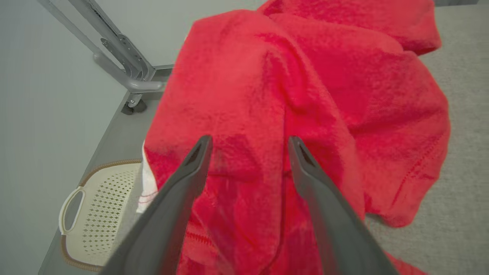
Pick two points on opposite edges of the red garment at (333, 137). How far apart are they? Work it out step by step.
Physical span ≈ 21.4 cm
Edges: (146, 137), (449, 137)
Span in the image = 449 - 146 = 303 px
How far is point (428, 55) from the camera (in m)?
0.174
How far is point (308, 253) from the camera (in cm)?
11.5
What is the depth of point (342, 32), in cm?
13.1
